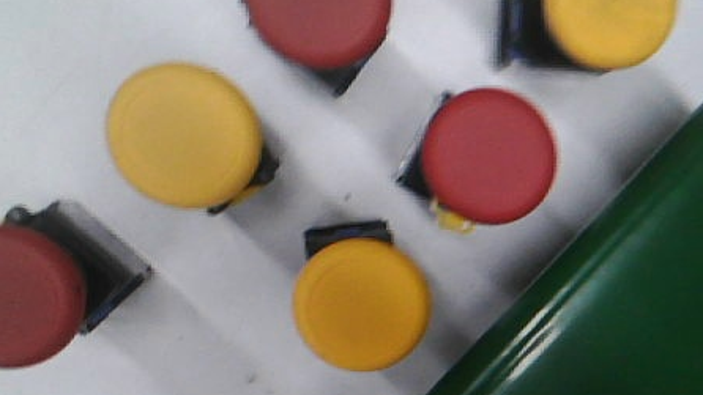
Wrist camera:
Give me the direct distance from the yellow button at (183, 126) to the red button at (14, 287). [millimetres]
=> 60 millimetres
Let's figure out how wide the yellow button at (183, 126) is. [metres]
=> 0.037 metres
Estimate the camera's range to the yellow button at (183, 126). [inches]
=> 7.8 inches
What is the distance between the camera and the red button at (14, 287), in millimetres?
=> 200 millimetres
